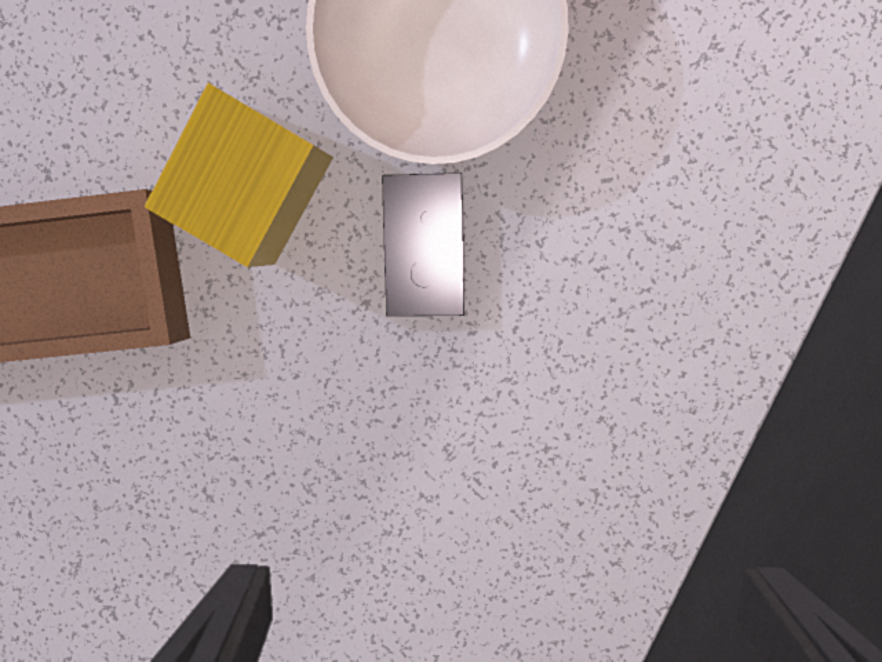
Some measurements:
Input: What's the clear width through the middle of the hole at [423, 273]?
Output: roughly 1.3 cm
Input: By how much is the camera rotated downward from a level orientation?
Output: roughly 82°
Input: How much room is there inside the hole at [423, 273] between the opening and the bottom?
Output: roughly 0.3 cm
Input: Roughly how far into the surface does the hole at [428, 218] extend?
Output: roughly 0.4 cm
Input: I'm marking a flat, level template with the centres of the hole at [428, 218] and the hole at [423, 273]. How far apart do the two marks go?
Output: roughly 2.7 cm
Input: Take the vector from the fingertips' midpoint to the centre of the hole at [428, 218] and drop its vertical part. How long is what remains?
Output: roughly 6.5 cm
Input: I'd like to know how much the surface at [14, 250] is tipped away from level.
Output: roughly 0°
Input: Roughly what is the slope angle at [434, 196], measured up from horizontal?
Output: roughly 0°
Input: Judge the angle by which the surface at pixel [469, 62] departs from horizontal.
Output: roughly 0°
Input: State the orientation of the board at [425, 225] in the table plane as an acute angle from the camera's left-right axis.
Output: roughly 89°
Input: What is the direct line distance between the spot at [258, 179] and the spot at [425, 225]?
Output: roughly 8.1 cm
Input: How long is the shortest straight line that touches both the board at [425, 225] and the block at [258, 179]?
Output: roughly 2.7 cm
